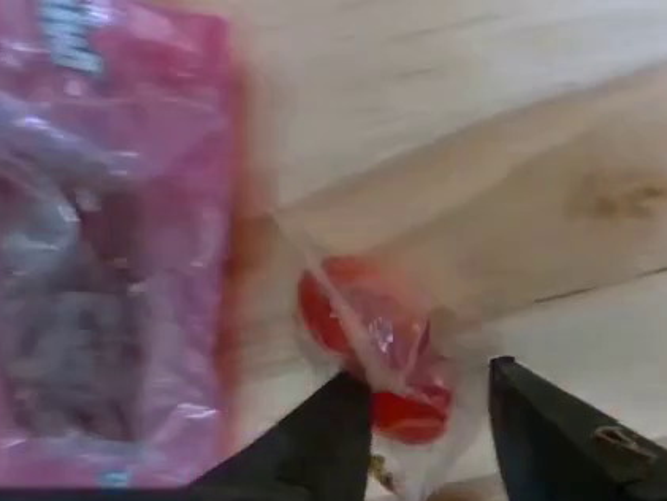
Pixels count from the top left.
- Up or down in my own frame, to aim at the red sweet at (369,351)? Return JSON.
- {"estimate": "up"}
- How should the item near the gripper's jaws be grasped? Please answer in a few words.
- Gently, without crushing or tearing it.
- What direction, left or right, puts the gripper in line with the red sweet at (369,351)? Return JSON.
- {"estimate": "left"}
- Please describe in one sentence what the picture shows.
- The picture shows a dark gripper at a red item in clear wrapping, beside a pink plastic packet on a pale wooden surface.
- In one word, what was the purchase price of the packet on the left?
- Unknown
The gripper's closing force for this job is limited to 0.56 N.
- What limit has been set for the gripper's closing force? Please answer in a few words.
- A limit of 0.56 N.
